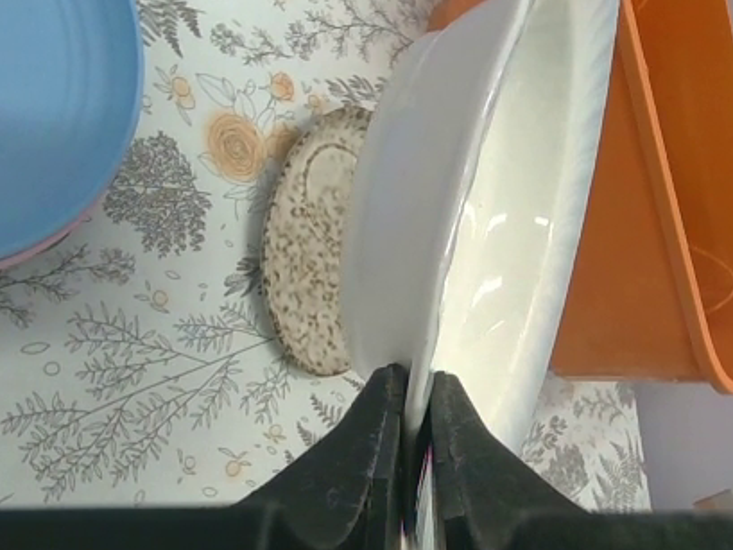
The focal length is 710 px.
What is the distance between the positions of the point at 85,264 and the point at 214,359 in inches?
3.20

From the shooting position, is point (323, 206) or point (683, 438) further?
point (683, 438)

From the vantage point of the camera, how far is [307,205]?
16.97 inches

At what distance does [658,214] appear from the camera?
0.45 m

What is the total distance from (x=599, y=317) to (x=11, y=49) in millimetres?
405

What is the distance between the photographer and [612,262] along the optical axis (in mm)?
491

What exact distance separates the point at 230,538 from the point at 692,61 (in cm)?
72.5

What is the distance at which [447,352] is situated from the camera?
0.22 meters

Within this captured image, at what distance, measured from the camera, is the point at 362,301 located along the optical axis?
16.3 centimetres

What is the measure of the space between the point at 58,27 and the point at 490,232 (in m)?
0.21

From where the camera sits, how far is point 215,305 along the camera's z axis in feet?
1.25

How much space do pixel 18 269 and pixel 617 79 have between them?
359mm

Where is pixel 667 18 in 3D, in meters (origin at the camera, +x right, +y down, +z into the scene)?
(0.286, -0.244, 0.653)

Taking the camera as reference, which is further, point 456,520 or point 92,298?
point 92,298

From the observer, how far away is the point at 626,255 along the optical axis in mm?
480

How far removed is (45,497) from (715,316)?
57.9 cm

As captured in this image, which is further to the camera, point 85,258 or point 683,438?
point 683,438

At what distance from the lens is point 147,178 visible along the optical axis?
361mm

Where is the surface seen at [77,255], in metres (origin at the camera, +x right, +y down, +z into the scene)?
(-0.130, -0.009, 0.330)

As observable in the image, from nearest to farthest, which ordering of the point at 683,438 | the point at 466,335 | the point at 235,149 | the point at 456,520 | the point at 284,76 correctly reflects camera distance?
the point at 456,520
the point at 466,335
the point at 235,149
the point at 284,76
the point at 683,438

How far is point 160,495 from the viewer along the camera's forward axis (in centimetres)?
34.1

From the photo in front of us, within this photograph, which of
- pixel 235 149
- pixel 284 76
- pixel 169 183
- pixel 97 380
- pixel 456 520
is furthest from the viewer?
pixel 284 76

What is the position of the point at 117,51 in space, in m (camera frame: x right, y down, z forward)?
(-0.107, -0.097, 0.315)
